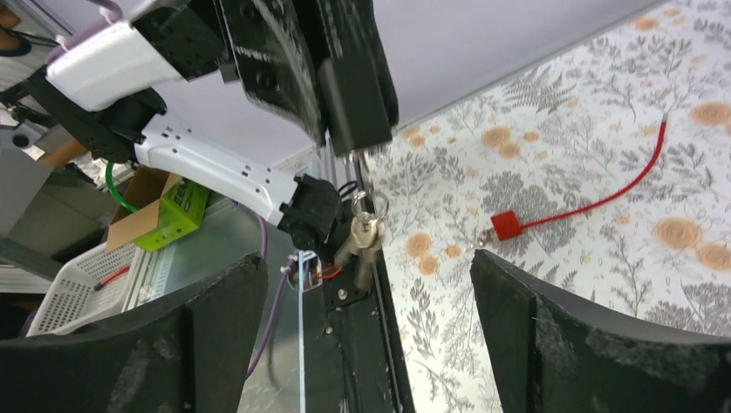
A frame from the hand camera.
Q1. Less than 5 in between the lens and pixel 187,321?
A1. yep

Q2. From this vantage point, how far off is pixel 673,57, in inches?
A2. 21

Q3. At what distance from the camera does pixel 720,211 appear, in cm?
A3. 39

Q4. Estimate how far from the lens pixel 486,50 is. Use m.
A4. 0.72

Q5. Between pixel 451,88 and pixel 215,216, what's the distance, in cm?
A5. 58

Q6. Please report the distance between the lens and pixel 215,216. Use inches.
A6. 34

